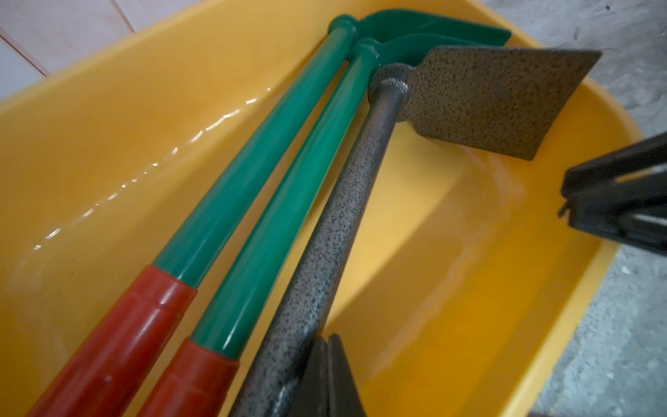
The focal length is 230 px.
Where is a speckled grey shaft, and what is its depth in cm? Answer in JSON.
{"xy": [279, 365], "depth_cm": 8.2}
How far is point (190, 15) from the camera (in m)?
0.138
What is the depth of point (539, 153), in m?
0.159
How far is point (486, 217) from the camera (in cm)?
17.9
